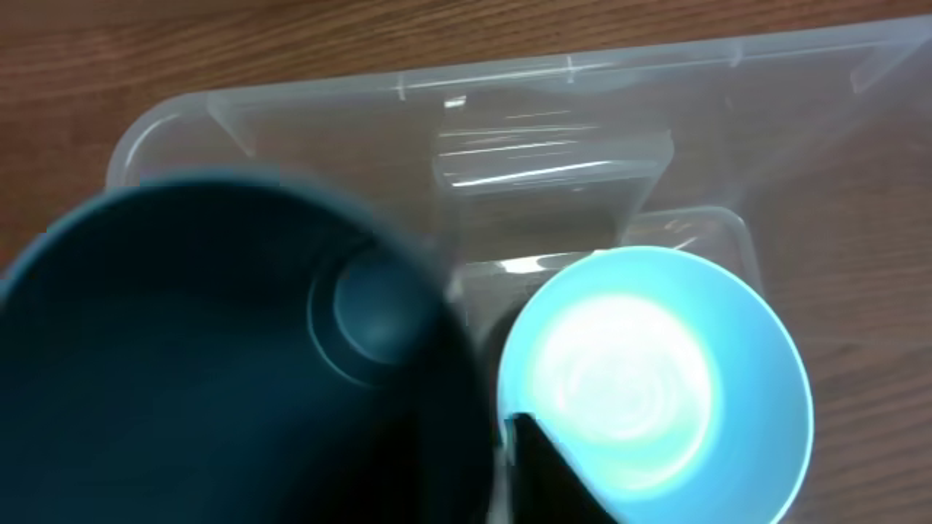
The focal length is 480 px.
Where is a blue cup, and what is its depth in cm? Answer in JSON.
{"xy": [651, 370], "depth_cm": 21.2}
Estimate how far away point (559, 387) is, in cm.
21.1
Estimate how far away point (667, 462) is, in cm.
20.4
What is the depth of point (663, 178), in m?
0.214
